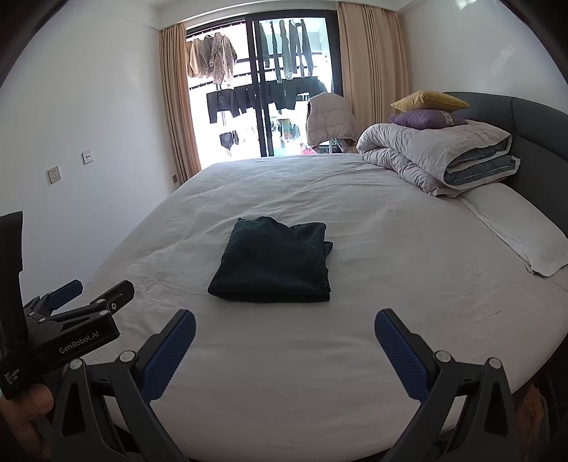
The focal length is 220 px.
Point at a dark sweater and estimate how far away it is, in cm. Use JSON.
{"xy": [269, 260], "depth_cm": 50.8}
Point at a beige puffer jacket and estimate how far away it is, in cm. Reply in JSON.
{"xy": [330, 116], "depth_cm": 207.4}
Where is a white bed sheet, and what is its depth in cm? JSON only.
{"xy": [277, 382], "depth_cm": 28.7}
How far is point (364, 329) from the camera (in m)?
0.353
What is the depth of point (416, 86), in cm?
196.5
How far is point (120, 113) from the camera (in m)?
1.243
